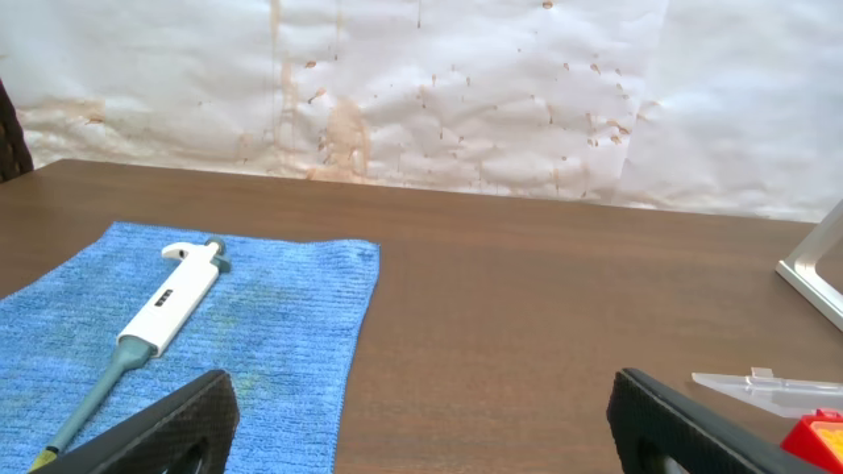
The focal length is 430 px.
Prompt: how much to nudge the hand left or right for the blue cloth at (270, 329)
[A] 0.123 metres to the left
[B] 0.123 metres to the right
Response: A

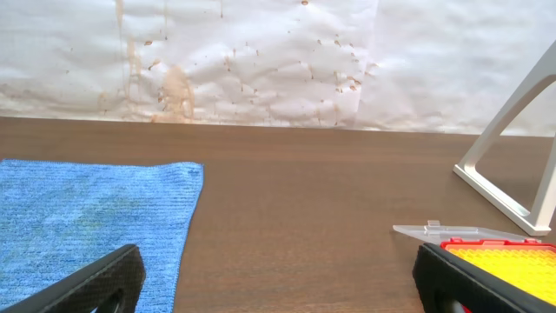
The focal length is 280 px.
Prompt: how much to nudge the hand left or right for the blue cloth at (80, 209)
[A] 0.242 metres to the left
[B] 0.242 metres to the right
Response: A

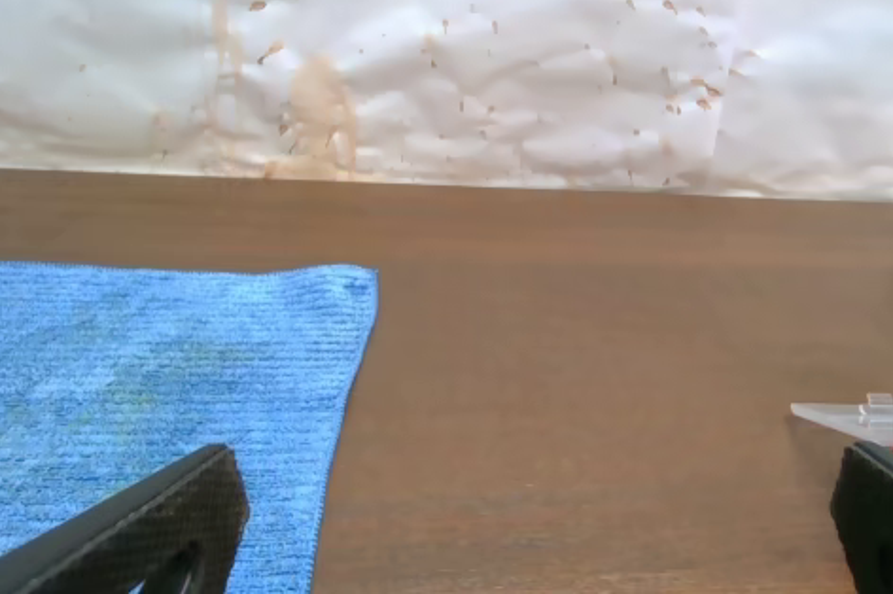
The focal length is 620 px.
Prompt: how much to nudge the hand left or right for the blue cloth at (106, 367)
[A] 0.242 metres to the left
[B] 0.242 metres to the right
Response: A

